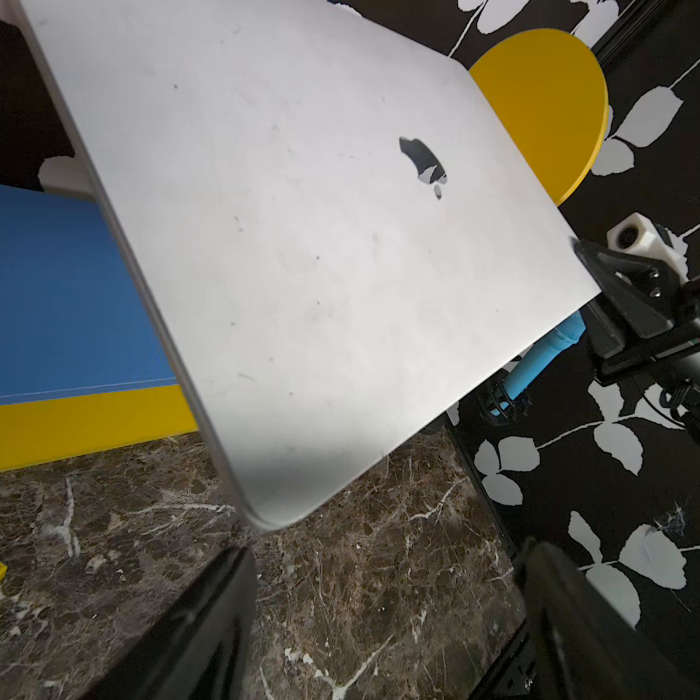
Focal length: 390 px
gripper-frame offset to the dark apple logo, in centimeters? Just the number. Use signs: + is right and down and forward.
[2.2, -6.9, 15.8]
